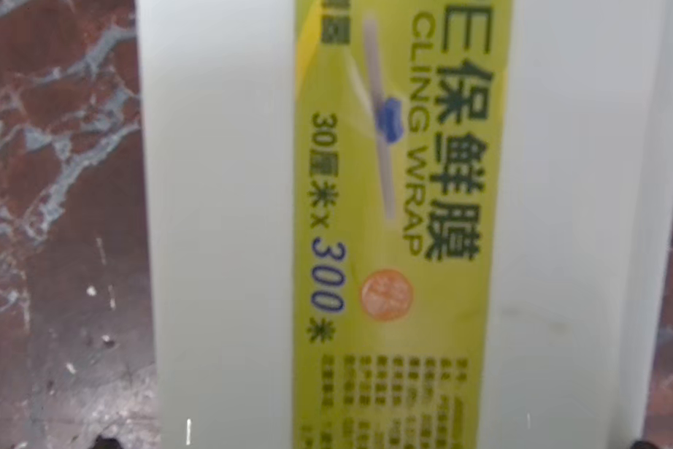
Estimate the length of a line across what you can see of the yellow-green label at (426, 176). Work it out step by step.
Physical span: about 3.1 cm
Edge pixels: (295, 175), (497, 178)
Span in pixels = sqrt((497 - 295)^2 + (178 - 175)^2) = 202 px
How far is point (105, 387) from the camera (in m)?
0.116
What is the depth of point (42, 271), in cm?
11.1
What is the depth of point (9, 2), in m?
0.101
